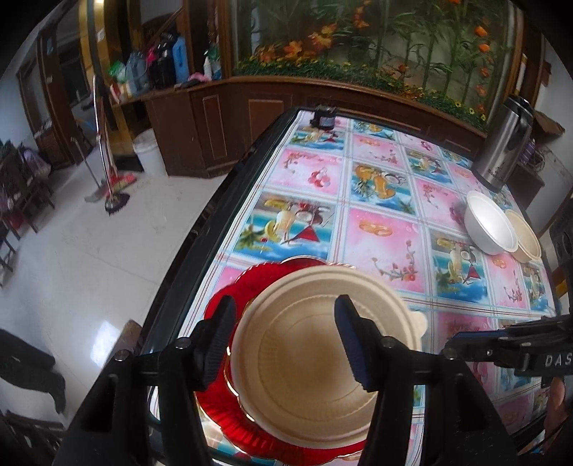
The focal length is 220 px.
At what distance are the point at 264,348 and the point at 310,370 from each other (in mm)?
45

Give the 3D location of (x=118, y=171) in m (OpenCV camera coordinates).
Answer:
(-1.755, -0.735, 1.716)

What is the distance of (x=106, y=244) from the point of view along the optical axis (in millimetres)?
1187

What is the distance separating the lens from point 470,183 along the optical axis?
429 millimetres

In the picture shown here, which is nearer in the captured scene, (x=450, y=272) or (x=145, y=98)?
(x=450, y=272)

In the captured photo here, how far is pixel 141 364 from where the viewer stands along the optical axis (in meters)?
0.064

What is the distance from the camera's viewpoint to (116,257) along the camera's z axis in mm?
1125

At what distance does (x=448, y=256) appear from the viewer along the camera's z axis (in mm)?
289

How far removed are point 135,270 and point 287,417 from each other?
1310 millimetres

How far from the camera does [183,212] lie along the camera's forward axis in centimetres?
135.8

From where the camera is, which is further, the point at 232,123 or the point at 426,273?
the point at 232,123

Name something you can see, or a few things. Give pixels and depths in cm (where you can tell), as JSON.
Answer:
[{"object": "white bowl", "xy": [491, 229]}, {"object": "cream bowl", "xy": [526, 240]}, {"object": "table", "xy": [380, 229], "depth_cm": 31.7}, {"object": "steel thermos jug", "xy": [501, 151]}]

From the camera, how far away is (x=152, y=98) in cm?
103.8

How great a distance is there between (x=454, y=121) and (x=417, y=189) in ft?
3.681

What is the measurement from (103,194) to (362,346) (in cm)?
231.7

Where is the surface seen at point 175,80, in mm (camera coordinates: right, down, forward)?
(-770, -1118, 1078)

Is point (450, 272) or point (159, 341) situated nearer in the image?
point (159, 341)

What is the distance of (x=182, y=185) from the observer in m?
1.536
